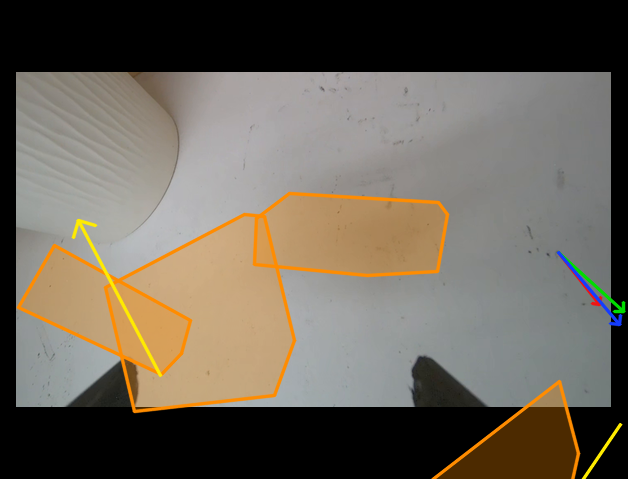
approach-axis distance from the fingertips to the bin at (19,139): 18 cm.
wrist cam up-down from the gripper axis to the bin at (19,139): 3 cm up.
